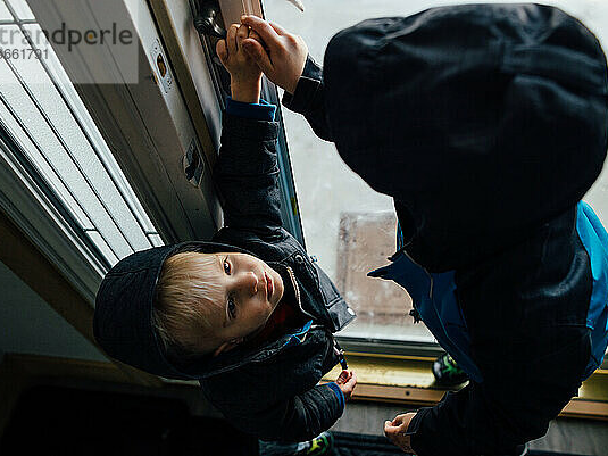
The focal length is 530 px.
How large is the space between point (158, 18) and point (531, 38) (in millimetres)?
352

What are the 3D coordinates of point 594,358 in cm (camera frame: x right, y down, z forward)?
(40, 18, 72)

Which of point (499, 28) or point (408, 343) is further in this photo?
point (408, 343)

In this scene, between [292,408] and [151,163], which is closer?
[151,163]

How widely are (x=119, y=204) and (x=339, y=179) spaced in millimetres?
472

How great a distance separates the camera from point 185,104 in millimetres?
645

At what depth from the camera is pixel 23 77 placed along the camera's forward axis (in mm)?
587

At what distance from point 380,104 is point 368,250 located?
0.82 meters

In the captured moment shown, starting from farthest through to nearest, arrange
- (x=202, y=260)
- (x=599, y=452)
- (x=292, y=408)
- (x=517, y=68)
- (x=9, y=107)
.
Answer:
(x=599, y=452)
(x=292, y=408)
(x=202, y=260)
(x=9, y=107)
(x=517, y=68)

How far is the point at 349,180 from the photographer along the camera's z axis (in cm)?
110

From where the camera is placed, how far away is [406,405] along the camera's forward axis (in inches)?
54.3

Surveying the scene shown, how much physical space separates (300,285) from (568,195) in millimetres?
534

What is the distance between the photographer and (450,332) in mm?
724

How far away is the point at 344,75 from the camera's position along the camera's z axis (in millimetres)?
463

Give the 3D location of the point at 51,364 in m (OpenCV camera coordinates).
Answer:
(-0.68, 0.37, 1.43)

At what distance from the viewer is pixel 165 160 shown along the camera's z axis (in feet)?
2.19

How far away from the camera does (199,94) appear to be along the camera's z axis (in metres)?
0.66

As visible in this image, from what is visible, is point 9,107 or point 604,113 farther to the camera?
point 9,107

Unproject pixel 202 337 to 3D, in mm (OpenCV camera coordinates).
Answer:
(-145, 156, 765)

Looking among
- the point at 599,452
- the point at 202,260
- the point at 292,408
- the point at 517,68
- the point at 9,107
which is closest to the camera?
the point at 517,68

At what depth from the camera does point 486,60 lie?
413 millimetres

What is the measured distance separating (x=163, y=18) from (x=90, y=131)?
193 mm

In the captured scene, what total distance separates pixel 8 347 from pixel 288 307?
88 cm
